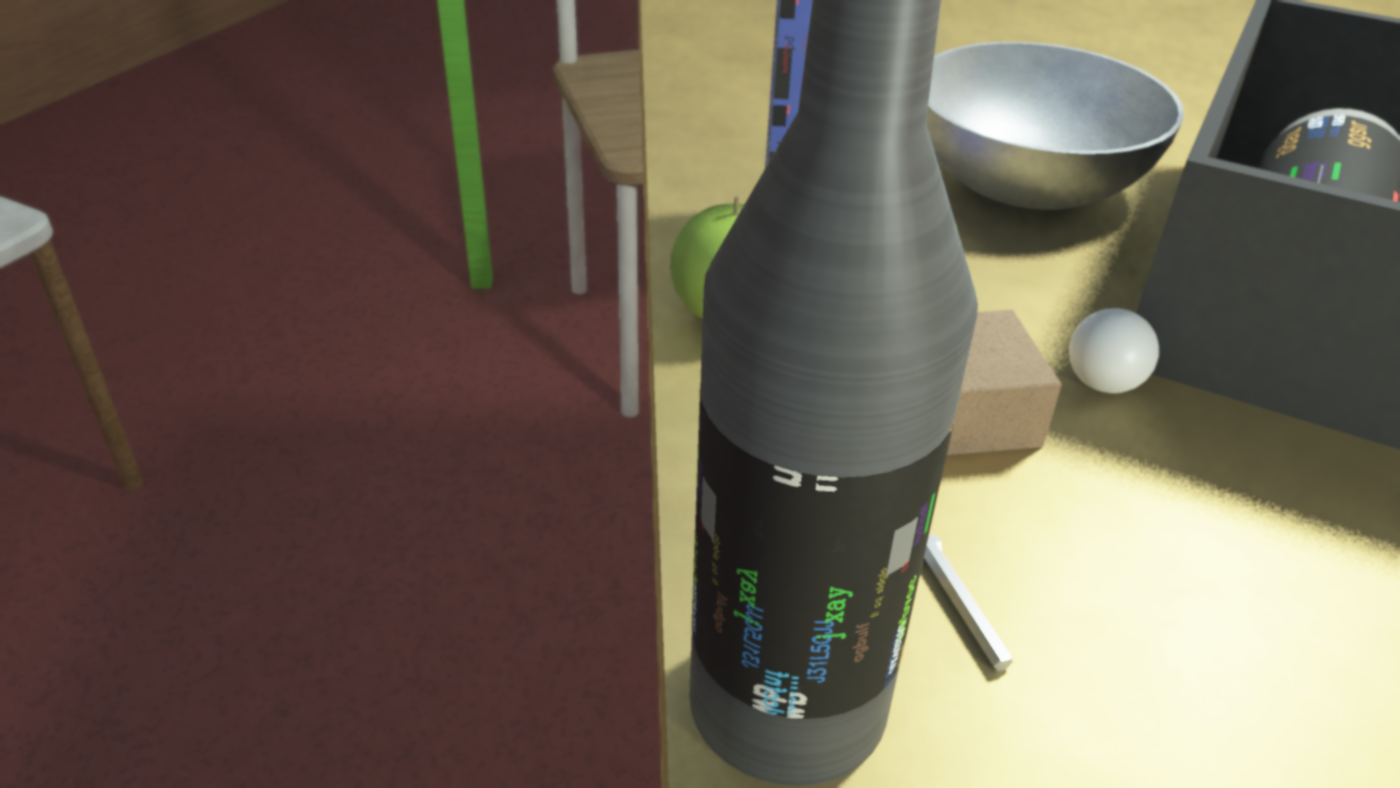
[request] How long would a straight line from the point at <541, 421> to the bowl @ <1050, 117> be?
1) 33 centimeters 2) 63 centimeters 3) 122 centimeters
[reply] 3
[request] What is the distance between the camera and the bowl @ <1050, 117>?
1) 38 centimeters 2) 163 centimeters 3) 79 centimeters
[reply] 3
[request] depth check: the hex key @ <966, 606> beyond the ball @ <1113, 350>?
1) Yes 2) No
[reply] 2
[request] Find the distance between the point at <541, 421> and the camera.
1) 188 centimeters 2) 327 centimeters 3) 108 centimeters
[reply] 1
